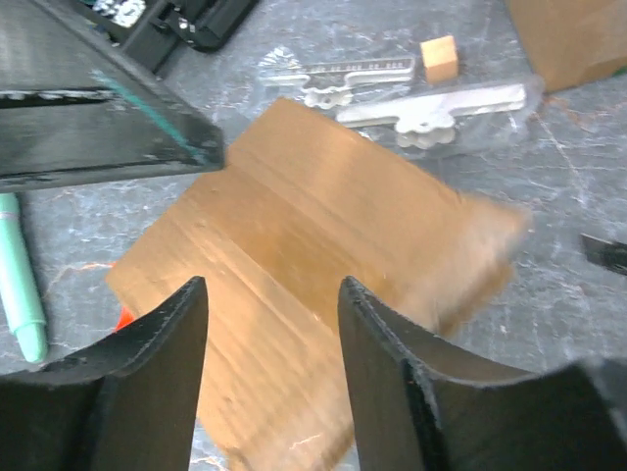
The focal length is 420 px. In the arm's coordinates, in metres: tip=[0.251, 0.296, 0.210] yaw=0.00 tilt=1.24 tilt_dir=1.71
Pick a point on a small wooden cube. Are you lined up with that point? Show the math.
Small wooden cube: pixel (440, 58)
Going straight down, the gripper lands at: (370, 337)
Gap right in the picture ≈ 0.076 m
Gap up in the picture ≈ 0.214 m
Picture right, in the arm's axes = (cos(yaw), sin(yaw)) = (cos(0.00), sin(0.00)) = (1.000, 0.000)
Picture up, in the arm's axes = (-sin(yaw), cos(yaw)) = (0.000, 1.000)
Move = gap right · picture right + gap up · picture up = 0.076 · (1.000, 0.000) + 0.214 · (0.000, 1.000) = (0.076, 0.214) m
New position = tip + move = (0.251, 0.296) + (0.076, 0.214) = (0.327, 0.510) m
Distance to move = √(0.076² + 0.214²) = 0.227 m
Lined up (within 0.02 m)? 0.227 ≥ 0.02, so no
